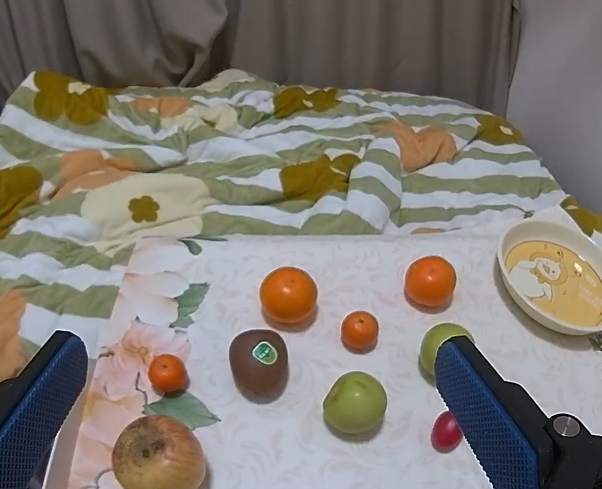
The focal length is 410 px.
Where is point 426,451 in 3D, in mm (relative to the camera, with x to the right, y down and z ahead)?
(112, 181, 318)

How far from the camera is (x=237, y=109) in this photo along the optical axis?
46.19 inches

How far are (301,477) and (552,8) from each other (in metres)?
1.456

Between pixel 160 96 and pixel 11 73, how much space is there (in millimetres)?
731

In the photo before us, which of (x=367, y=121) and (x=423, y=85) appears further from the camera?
(x=423, y=85)

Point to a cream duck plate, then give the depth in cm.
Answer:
[560, 285], 46.2 cm

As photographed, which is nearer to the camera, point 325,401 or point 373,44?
point 325,401

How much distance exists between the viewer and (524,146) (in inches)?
43.98

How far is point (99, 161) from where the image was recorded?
904 millimetres

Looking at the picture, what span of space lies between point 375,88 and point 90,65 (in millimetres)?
1081

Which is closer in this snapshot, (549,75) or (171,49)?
(549,75)

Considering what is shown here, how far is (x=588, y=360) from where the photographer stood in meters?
0.380

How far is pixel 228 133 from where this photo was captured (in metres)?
1.039

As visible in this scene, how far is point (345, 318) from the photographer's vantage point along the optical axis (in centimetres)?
40.1

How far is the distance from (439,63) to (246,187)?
3.600ft

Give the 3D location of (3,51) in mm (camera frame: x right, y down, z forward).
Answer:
(-1134, -733, 1155)

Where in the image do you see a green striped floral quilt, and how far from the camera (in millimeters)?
(166, 183), 852 millimeters

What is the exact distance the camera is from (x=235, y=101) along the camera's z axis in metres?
1.214

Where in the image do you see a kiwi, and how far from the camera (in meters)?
(258, 366), 0.341 meters

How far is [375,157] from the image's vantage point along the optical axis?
95.2cm

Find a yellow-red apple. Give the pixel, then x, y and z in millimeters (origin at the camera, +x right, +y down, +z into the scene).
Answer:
[159,459], at (-95, 153, 249)
